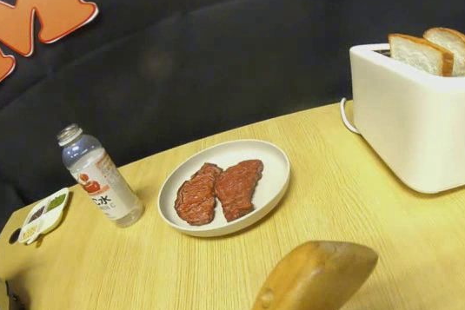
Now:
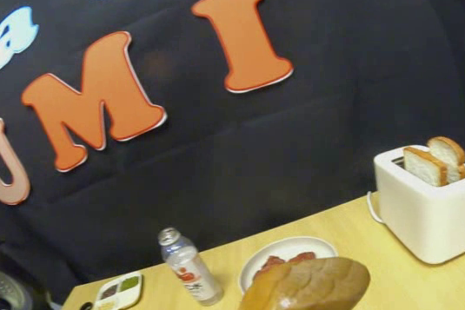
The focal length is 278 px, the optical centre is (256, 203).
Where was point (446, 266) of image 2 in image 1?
[440, 199]
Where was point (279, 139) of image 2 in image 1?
[232, 28]
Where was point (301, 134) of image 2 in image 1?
[260, 23]
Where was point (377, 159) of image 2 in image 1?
[355, 49]
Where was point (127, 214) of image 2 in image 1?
[57, 126]
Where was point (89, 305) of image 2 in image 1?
[18, 232]
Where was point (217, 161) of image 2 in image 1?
[154, 54]
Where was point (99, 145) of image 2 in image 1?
[27, 51]
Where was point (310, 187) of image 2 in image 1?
[269, 89]
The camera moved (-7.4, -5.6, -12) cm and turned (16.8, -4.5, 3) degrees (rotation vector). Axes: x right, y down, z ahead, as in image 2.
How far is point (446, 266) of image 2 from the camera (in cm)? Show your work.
Match in image 1: (440, 199)
Lens distortion: too large to triangulate
Estimated depth ~ 36.8 cm
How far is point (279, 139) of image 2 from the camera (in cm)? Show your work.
Match in image 1: (232, 28)
Lens distortion: too large to triangulate
Estimated depth ~ 60.6 cm
